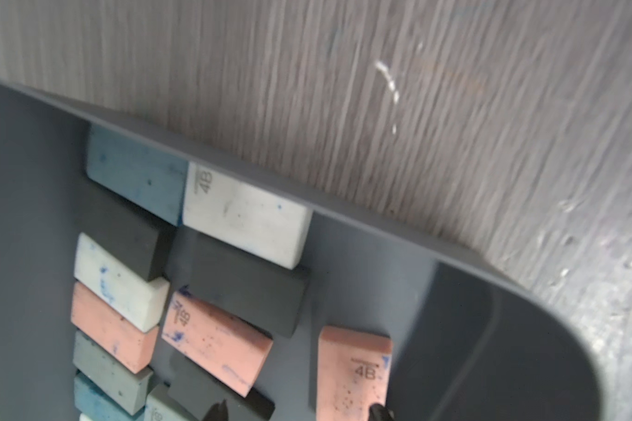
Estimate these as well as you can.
Q1. How big is the dark eraser at [243, 283] along its longest side? Reply in plain English.
A1. Tip to tip, the dark eraser at [243, 283] measures about 4.4 centimeters.

Q2. What distance is there between the dark eraser at [243, 283] and the pink eraser at [353, 355]? Reply in plain English.
A2. The distance of the dark eraser at [243, 283] from the pink eraser at [353, 355] is about 4.5 centimeters.

Q3. distance from camera to the blue eraser at [132, 168]? Reply in plain English.
A3. From the viewpoint of this photo, the blue eraser at [132, 168] is 11.7 centimeters away.

Q4. What's the range from the camera to the pink eraser at [353, 355]? Reply in plain English.
A4. The pink eraser at [353, 355] appears at a camera distance of 10.6 centimeters.

